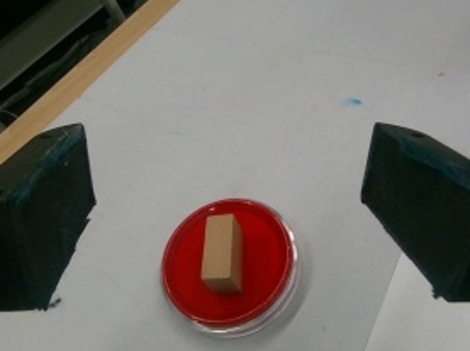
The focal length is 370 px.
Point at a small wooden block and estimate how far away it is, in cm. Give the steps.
Position in the image: (223, 238)
Edge pixels: (222, 216), (222, 292)
Size in the image = 292 - 216 = 76 px
Real size ≈ 3.9 cm
Distance from the camera = focal length * real size / size in the image = 370 * 3.9 / 76 = 19.0 cm
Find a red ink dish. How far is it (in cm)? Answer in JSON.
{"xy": [228, 316], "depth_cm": 18.8}
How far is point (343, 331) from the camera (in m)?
0.178
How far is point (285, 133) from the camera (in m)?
0.267
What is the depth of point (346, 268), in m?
0.195
